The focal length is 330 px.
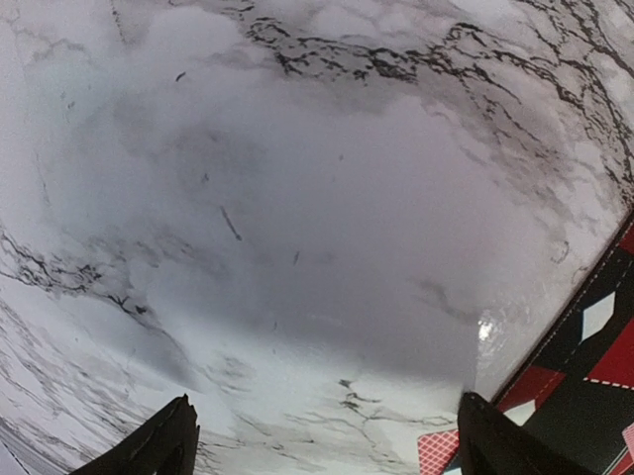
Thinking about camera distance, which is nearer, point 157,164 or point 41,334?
point 157,164

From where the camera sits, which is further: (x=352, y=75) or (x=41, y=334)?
(x=41, y=334)

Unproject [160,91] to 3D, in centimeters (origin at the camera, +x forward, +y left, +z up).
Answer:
(6.6, 3.7, 3.5)

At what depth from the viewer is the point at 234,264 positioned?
81 mm

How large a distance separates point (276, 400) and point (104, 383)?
78 mm

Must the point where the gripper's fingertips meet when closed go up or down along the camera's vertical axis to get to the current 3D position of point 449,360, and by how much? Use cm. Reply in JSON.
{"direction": "up", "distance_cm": 2.0}

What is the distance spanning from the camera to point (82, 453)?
0.154 m

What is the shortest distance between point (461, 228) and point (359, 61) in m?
0.042

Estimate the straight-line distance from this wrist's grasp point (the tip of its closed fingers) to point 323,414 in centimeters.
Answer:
0.7

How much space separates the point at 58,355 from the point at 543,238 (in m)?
0.182

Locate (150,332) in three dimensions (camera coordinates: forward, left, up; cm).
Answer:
(9.4, 5.5, -2.8)

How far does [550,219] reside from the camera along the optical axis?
0.068 meters

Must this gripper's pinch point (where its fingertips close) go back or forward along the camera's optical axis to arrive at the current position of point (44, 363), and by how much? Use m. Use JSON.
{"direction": "forward", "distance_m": 0.023}

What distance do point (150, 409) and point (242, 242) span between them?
0.091 meters

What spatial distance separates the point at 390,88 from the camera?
0.062m

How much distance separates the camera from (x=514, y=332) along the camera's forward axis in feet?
0.264

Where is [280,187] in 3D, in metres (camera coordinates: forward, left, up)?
(0.072, 0.009, 0.012)

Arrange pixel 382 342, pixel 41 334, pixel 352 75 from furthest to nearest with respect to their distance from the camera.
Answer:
pixel 41 334 → pixel 382 342 → pixel 352 75

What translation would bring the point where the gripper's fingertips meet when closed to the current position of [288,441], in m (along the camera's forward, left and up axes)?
(0.015, 0.014, -0.020)

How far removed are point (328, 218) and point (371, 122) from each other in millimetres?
23

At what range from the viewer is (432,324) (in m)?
0.082

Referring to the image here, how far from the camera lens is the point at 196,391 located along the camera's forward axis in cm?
10.3

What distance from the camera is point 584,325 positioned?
0.244 feet

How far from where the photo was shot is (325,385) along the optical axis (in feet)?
0.308

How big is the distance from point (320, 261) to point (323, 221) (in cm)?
1.0

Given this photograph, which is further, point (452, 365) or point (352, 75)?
point (452, 365)

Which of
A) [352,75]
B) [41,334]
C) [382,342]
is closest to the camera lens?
[352,75]
